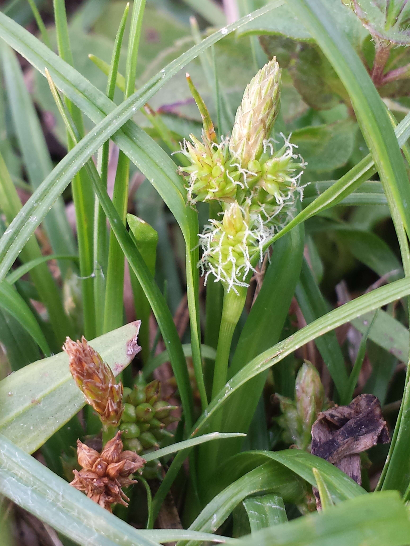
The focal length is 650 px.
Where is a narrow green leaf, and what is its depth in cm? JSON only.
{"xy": [141, 274], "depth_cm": 7.5}
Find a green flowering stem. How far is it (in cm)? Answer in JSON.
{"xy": [227, 334], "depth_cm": 7.6}
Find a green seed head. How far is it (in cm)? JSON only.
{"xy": [256, 113], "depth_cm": 6.6}
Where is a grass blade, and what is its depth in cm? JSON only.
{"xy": [328, 339], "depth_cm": 8.8}
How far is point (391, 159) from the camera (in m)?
0.065
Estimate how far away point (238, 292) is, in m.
0.073
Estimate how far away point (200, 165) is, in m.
0.069
